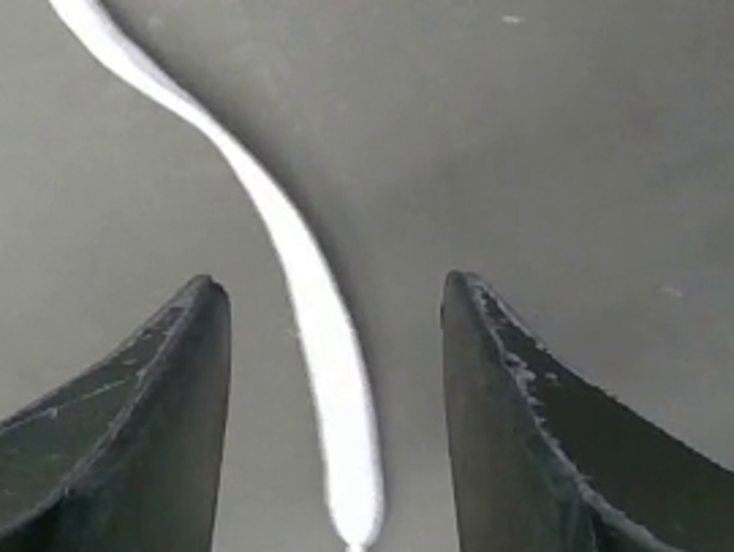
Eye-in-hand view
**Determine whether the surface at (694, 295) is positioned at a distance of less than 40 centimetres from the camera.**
Yes

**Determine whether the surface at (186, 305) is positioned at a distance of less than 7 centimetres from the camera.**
No

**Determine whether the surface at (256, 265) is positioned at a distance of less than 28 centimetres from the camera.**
Yes

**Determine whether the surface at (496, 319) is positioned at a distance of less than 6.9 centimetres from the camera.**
No

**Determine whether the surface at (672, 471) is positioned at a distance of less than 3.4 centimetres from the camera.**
No

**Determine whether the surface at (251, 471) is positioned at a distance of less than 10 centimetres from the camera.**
No

